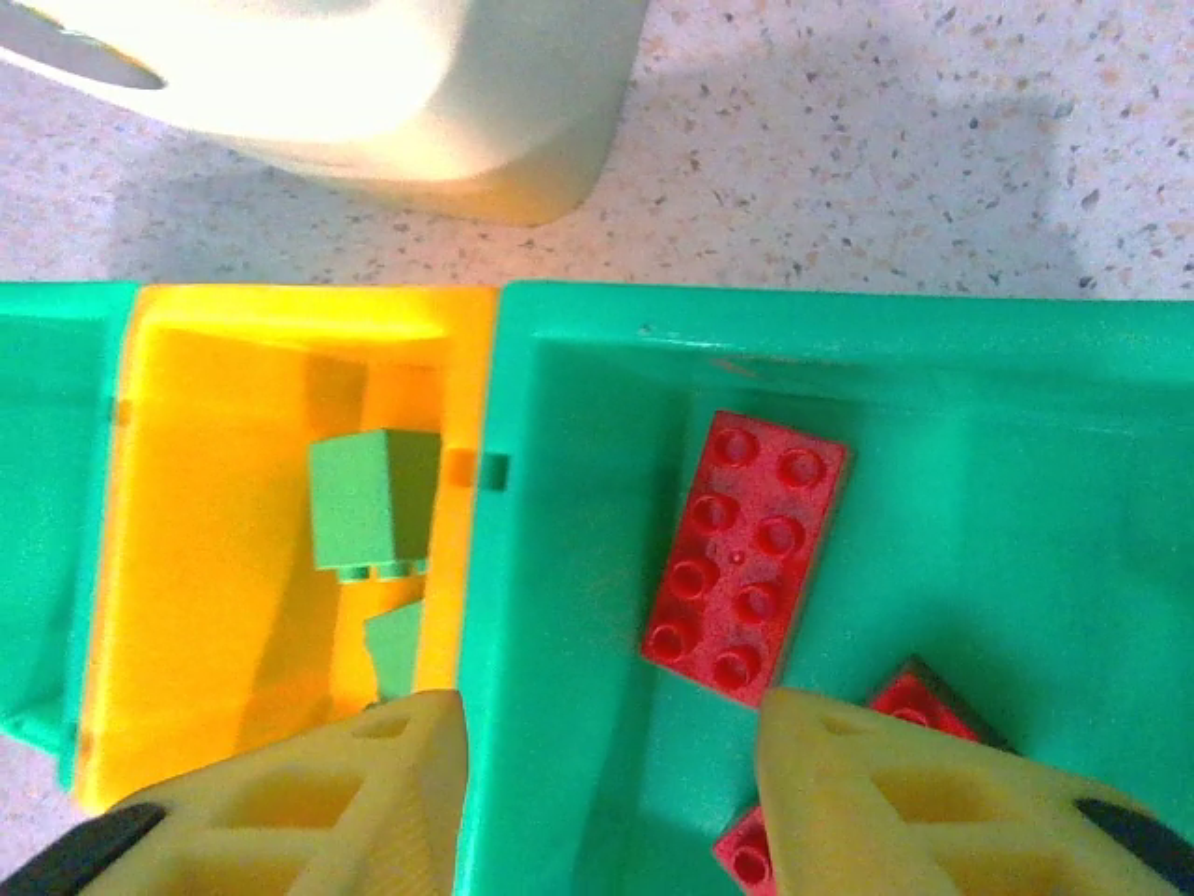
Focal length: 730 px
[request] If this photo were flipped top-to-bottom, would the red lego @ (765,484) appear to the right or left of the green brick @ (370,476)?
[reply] right
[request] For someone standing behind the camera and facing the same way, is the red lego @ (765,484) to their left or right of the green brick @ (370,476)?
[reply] right
